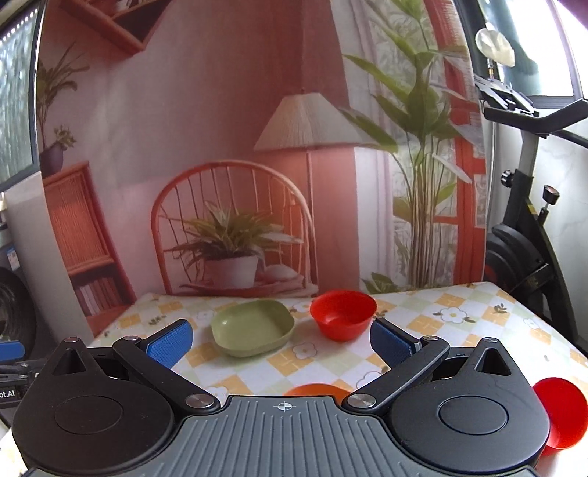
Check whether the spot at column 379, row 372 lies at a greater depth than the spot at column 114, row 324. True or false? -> False
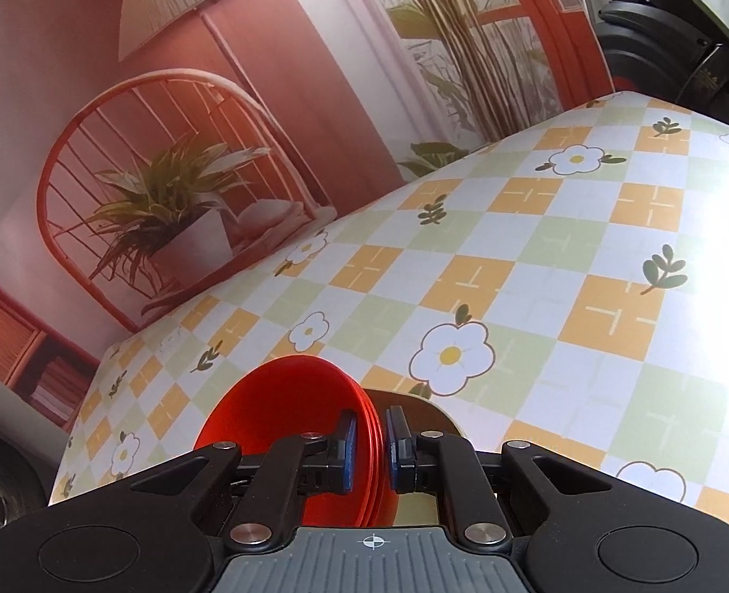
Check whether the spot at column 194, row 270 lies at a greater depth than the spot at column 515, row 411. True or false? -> True
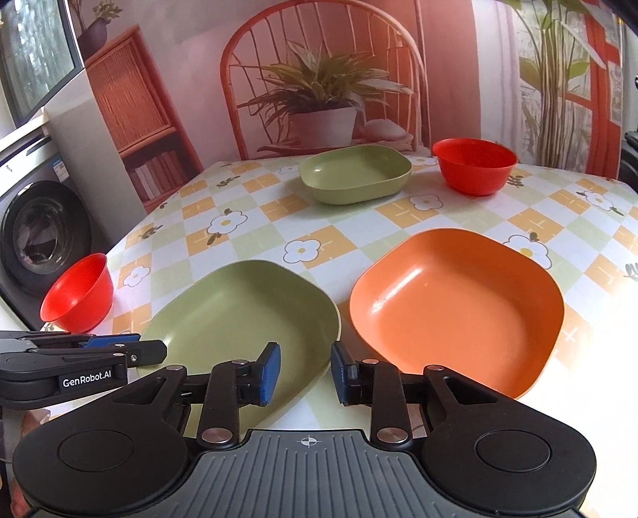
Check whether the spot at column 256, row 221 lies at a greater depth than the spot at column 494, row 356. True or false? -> True
